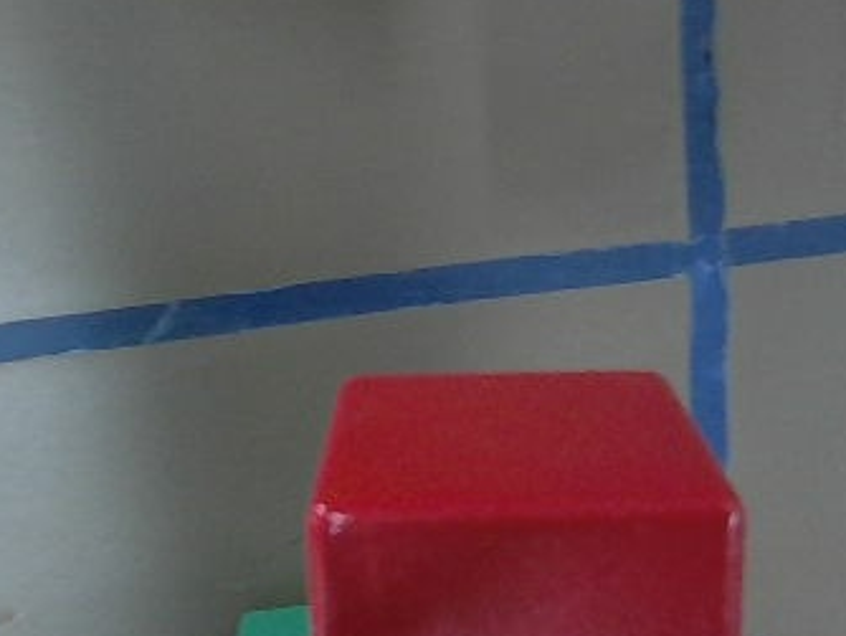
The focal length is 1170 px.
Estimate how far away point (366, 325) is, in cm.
30.2
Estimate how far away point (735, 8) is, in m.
0.293
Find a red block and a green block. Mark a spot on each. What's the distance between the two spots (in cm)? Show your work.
Red block: at (528, 535), depth: about 13.6 cm
Green block: at (269, 632), depth: about 30.2 cm
Difference in the image plane: about 7.9 cm
Depth difference = 30.2 - 13.6 = 16.6 cm
Total distance = sqrt(difference in the image plane^2 + depth difference^2) = sqrt(7.9^2 + 16.6^2) = 18.4 cm
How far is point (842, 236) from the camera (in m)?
0.306
